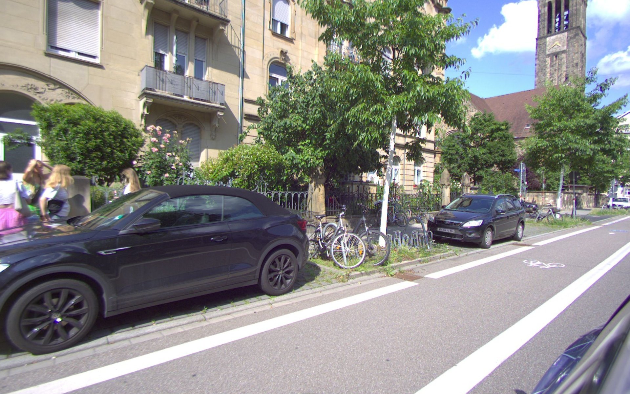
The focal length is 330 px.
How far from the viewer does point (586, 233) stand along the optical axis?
13257mm

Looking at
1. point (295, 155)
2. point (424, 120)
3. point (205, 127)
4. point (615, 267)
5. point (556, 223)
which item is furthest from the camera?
point (556, 223)

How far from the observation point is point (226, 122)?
15.1 meters

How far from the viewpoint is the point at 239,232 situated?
422cm

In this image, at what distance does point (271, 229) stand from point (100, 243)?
6.79 feet

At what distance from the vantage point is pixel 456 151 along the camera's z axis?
138ft

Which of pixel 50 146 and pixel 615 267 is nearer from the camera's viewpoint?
pixel 615 267

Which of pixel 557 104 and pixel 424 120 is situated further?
pixel 557 104

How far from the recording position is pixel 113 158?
878 centimetres

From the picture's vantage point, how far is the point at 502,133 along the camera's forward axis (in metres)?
40.7

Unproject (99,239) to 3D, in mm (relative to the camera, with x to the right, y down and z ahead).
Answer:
(-2110, 448, 3260)

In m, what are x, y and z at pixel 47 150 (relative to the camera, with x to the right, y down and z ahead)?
(-6.90, -1.08, 8.52)

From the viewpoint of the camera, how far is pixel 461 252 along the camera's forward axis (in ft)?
28.1

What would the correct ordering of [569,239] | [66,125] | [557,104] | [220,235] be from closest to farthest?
[220,235], [66,125], [569,239], [557,104]

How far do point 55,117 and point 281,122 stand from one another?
5934 millimetres

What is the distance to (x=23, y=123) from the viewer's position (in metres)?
10.8

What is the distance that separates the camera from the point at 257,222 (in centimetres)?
442

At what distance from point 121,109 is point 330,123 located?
8370mm

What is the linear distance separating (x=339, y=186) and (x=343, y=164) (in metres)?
5.51

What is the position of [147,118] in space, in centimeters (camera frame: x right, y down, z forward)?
(-645, -284, 1285)

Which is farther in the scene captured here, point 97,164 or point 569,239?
point 569,239

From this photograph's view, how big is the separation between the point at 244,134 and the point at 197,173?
14.4 feet

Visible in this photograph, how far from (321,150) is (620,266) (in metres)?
7.95
